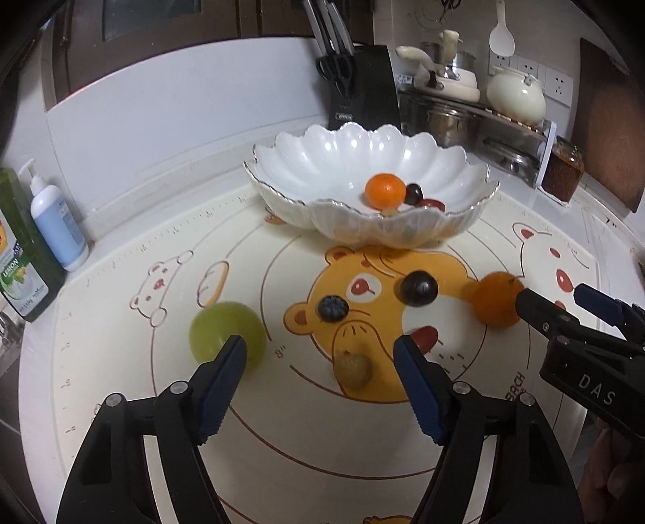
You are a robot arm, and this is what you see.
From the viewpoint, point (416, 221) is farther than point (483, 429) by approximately 108 millimetres.
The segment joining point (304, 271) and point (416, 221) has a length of 103 millimetres.
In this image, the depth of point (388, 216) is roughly 160 millimetres.
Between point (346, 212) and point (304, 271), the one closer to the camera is point (346, 212).
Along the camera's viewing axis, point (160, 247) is 253 millimetres out.
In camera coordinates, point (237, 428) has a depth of 124 millimetres.
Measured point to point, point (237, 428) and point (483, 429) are 132 millimetres apart.
